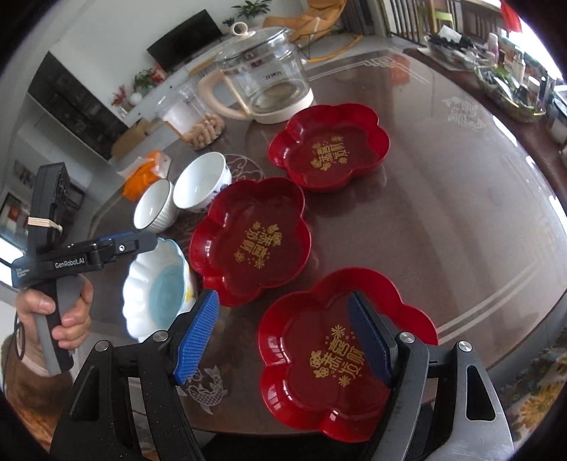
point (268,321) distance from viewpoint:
9 inches.
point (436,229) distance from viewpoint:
9 inches.
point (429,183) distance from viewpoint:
9 inches.
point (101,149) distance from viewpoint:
94 inches.
